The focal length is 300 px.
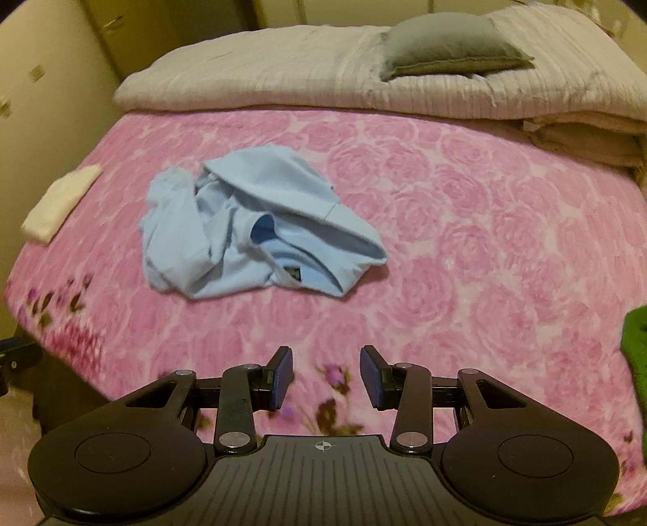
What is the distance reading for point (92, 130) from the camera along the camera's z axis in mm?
1513

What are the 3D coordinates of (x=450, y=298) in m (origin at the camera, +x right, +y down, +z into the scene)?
(0.217, 0.018, 0.451)

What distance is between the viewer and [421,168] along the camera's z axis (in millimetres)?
582

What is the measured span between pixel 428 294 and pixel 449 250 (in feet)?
0.316

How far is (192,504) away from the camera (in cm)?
4.0

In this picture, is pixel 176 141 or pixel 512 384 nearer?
pixel 512 384

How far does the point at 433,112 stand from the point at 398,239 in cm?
39.7

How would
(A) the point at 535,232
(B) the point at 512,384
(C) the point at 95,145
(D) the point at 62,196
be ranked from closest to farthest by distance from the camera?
(B) the point at 512,384 < (A) the point at 535,232 < (D) the point at 62,196 < (C) the point at 95,145

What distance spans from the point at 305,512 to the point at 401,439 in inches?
1.13

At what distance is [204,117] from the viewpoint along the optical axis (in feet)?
2.703

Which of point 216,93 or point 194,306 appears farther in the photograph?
point 216,93

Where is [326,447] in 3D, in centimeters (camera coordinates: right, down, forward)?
(0.3, 3.4, 6.0)

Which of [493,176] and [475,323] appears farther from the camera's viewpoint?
[493,176]

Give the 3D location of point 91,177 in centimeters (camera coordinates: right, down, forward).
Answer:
(-75.1, -36.9, 78.5)

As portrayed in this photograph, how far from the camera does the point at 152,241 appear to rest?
21.10 inches

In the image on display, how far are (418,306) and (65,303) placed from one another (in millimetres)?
784

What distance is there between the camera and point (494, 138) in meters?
0.591

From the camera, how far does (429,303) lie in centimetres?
45.4

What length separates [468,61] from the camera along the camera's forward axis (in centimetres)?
52.0

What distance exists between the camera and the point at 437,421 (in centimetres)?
36.9

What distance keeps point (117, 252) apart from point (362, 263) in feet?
1.867

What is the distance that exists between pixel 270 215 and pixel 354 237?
144mm

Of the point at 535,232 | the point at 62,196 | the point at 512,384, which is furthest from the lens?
the point at 62,196
